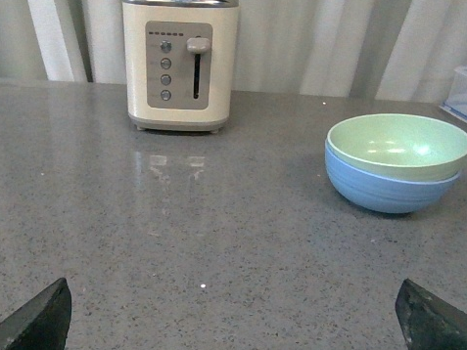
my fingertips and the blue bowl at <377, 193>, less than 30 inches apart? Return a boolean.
true
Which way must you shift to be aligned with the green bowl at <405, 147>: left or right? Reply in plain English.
For the green bowl at <405, 147>, it's right.
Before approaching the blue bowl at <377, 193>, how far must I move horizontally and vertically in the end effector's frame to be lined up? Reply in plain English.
The in-plane displacement from the gripper axis to the blue bowl at <377, 193> amounts to 6.7 inches to the right and 4.1 inches down.
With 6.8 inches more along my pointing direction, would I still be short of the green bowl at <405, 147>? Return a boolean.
true
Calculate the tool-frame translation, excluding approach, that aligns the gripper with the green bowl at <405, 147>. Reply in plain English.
The gripper should go 9.5 inches to the right and 3.7 inches down.
